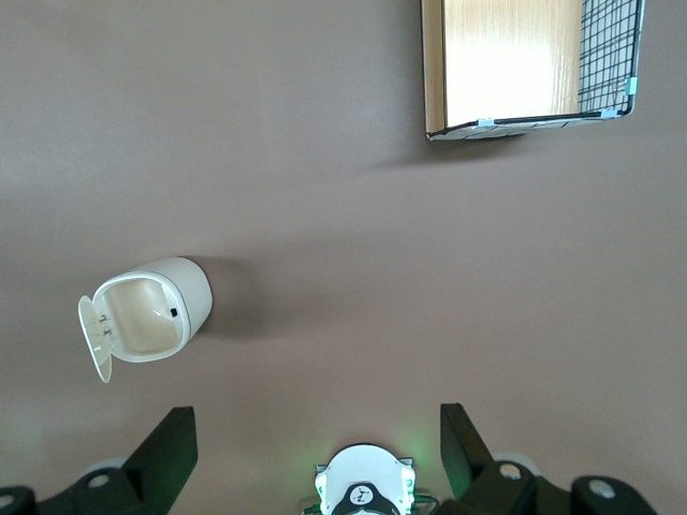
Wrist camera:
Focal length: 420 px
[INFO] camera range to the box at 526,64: 46.8 cm.
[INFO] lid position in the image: 94,339
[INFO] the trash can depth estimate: 61.1 cm.
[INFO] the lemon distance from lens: Lemon not found.
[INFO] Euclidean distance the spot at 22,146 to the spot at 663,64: 101.5 cm.
